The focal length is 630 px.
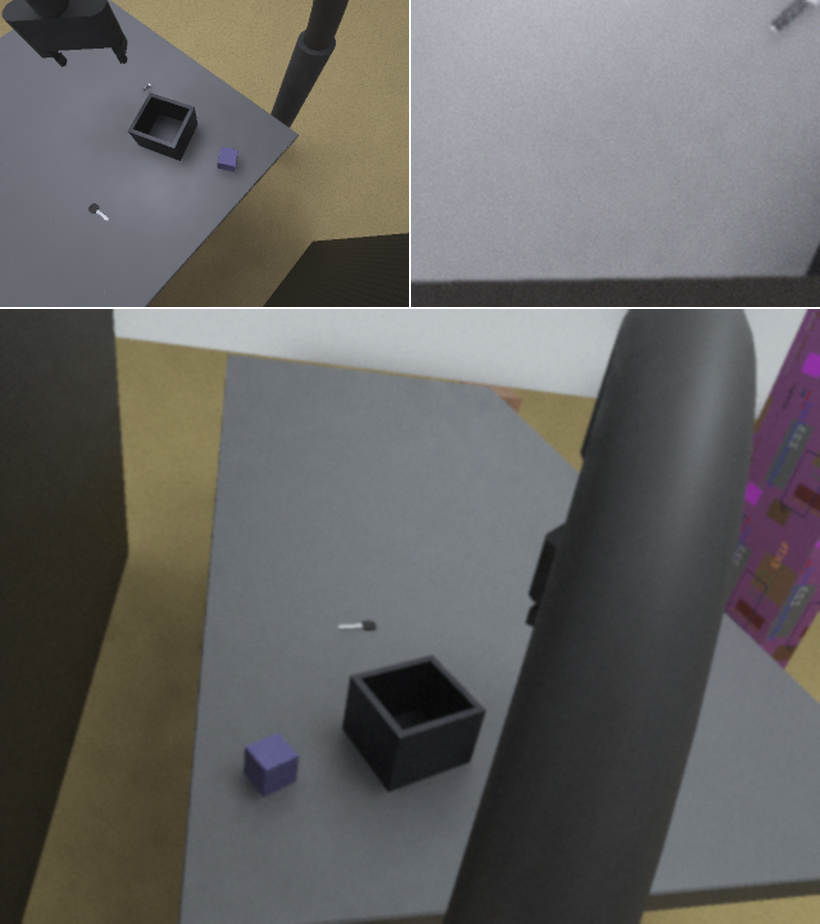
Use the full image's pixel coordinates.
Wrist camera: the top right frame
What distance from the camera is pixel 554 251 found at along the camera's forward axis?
0.283 m

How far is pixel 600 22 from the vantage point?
10.03 inches

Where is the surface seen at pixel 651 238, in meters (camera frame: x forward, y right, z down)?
(0.277, 0.016, 0.037)

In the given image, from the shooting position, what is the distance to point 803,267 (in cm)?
27.5

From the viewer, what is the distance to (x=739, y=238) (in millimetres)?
274

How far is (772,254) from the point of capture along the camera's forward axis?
0.901 ft

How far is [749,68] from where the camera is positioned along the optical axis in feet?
0.834

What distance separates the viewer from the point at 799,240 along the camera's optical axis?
272 millimetres

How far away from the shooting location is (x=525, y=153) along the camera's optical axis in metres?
0.272

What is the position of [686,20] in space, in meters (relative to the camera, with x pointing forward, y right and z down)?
(0.251, 0.028, -0.054)
